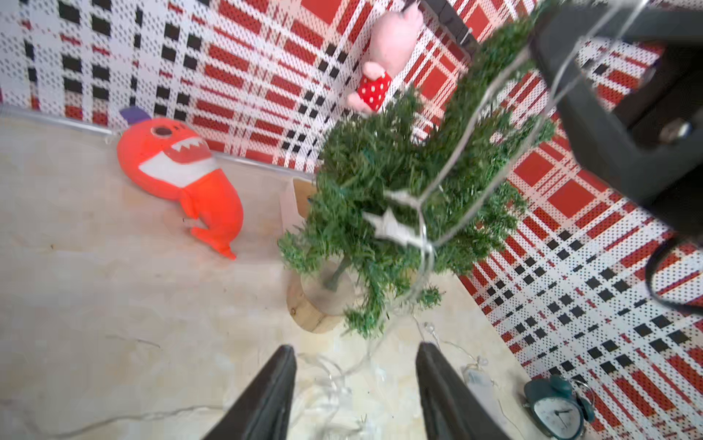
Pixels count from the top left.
Does forward motion of 50 centimeters put the gripper's fingertips on the near side of the point level with the orange shark plush?
[A] Yes [B] No
[B]
is the orange shark plush sitting to the right of the fingers?
[A] Yes [B] No
[B]
Is the tree to the left or right of the gripper in the image?
[A] left [B] right
[B]
Is the tree supposed to come closer to the camera or go farther from the camera to get to the orange shark plush?
[A] farther [B] closer
[A]
Which vertical direction in the image leads the gripper away from the tree?
[A] up [B] down
[B]
